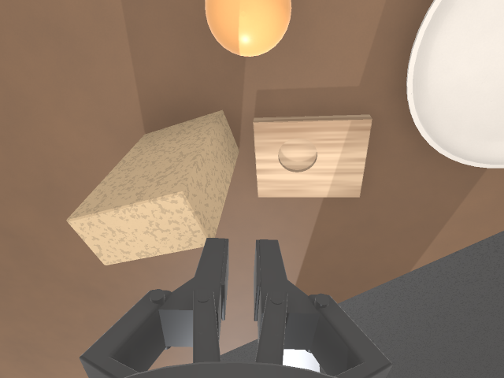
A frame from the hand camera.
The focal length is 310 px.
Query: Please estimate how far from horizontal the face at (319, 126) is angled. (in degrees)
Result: Approximately 0°.
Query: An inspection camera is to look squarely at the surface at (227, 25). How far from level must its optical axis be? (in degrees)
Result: Approximately 65°.
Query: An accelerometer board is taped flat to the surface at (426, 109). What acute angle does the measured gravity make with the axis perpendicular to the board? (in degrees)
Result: Approximately 25°.
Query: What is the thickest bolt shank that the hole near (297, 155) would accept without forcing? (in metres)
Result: Approximately 0.027 metres.
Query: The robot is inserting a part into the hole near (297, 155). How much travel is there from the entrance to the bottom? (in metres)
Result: Approximately 0.003 metres.
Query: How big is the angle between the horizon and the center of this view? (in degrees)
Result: Approximately 55°.
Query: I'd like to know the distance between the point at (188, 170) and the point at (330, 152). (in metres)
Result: Approximately 0.106 metres.
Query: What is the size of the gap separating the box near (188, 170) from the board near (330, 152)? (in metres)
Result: Approximately 0.012 metres.
